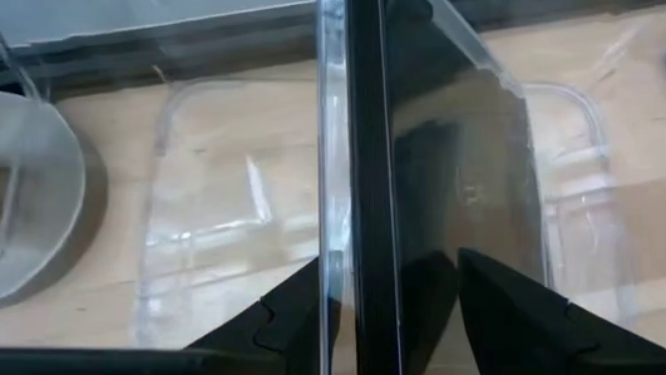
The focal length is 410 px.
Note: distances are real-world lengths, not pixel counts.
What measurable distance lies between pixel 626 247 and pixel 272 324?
199 mm

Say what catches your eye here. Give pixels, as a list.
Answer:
- dark jewel case [445,154]

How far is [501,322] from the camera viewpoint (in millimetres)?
75

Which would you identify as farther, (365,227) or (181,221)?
(181,221)

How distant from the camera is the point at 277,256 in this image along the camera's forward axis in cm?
19.4

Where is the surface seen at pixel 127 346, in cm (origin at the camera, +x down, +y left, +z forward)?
(7.2, 9.3, 18.3)

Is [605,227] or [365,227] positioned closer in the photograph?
[365,227]

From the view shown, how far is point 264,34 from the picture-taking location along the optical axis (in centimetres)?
21.6

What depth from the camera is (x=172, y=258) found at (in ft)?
0.64

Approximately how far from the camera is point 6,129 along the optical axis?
0.19 m

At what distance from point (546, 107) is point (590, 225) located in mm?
66

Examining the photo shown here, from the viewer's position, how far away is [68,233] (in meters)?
0.18

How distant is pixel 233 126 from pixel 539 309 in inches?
6.98

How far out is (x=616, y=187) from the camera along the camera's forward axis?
20.1 centimetres

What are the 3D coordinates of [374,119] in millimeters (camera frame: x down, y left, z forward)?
(-15, -9, 92)

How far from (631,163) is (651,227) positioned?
0.111 ft

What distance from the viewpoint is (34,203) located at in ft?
0.59
